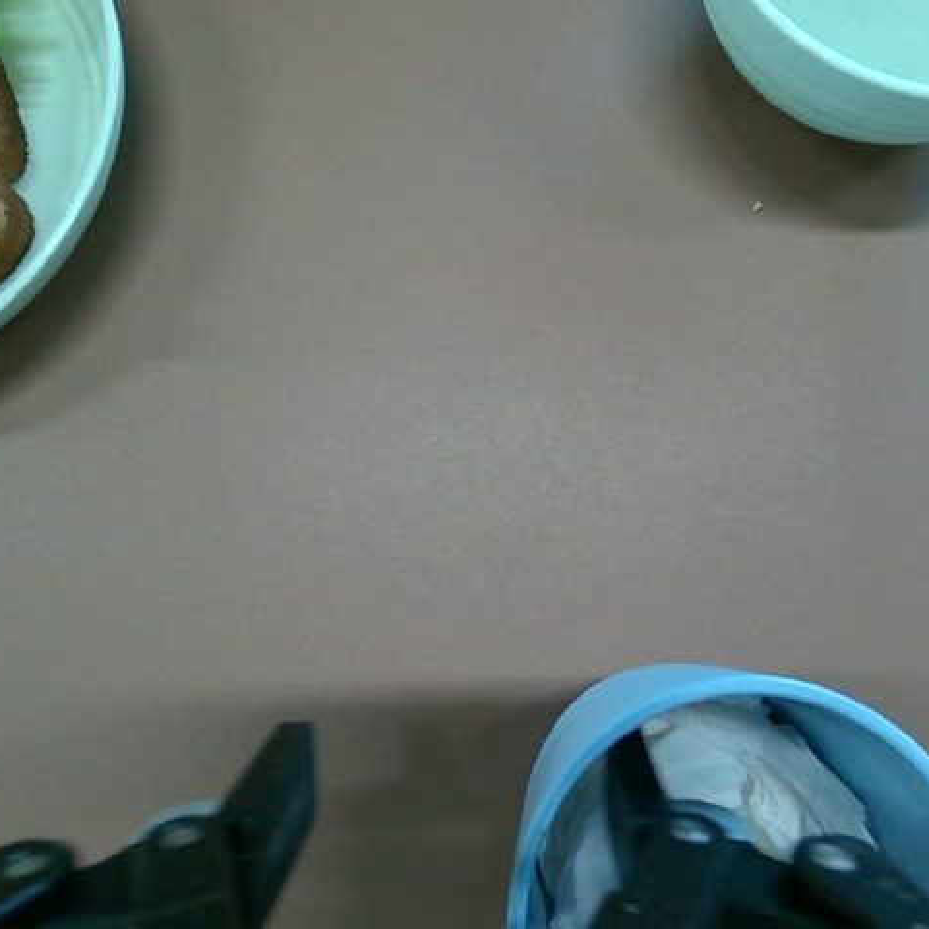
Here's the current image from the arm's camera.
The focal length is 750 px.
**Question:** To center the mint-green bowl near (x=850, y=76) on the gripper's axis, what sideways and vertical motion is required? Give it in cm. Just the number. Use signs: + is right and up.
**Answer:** (+9.7, +15.9)

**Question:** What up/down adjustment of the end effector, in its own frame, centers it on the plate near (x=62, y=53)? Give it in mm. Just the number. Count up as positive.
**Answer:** +192

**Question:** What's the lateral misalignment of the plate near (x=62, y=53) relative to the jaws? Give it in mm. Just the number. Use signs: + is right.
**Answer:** -135

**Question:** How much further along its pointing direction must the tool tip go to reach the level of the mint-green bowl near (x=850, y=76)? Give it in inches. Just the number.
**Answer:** 1.4

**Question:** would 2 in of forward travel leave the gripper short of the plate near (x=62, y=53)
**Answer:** yes

